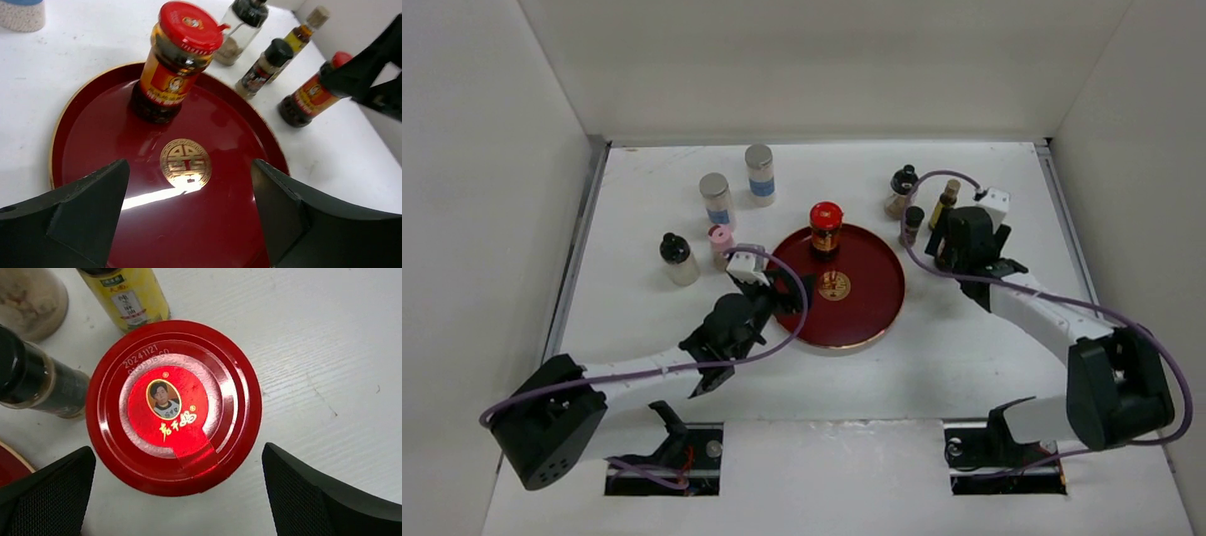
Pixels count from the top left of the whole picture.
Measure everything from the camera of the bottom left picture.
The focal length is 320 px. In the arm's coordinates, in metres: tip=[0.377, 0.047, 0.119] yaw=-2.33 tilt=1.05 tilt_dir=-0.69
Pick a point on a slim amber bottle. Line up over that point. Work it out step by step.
Slim amber bottle: pixel (118, 271)
Going straight down, the gripper lands at: (177, 452)
Gap right in the image: about -0.029 m
Gap up in the image: about 0.093 m
Image right, in the arm's axes = (cos(yaw), sin(yaw)) = (cos(-2.33), sin(-2.33)) = (-0.688, -0.725)
Image up, in the arm's axes = (-sin(yaw), cos(yaw)) = (0.725, -0.688)
Move = gap right * image right + gap up * image up = -0.029 * (-0.688, -0.725) + 0.093 * (0.725, -0.688) = (0.087, -0.043) m
Target = tip + move = (0.377, 0.047) + (0.087, -0.043) = (0.464, 0.004) m
Length of the move = sqrt(0.087^2 + (-0.043)^2) = 0.097 m
Lined up before the move (within 0.02 m)? 0.097 >= 0.02, so no
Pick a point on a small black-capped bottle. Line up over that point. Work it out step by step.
Small black-capped bottle: pixel (17, 372)
Going straight down, the gripper lands at: (177, 452)
Gap right in the image: about -0.080 m
Gap up in the image: about 0.042 m
Image right, in the arm's axes = (cos(yaw), sin(yaw)) = (cos(-2.33), sin(-2.33)) = (-0.688, -0.725)
Image up, in the arm's axes = (-sin(yaw), cos(yaw)) = (0.725, -0.688)
Move = gap right * image right + gap up * image up = -0.080 * (-0.688, -0.725) + 0.042 * (0.725, -0.688) = (0.085, 0.029) m
Target = tip + move = (0.377, 0.047) + (0.085, 0.029) = (0.462, 0.076) m
Length of the move = sqrt(0.085^2 + 0.029^2) = 0.090 m
Lined up before the move (within 0.02 m)? 0.090 >= 0.02, so no
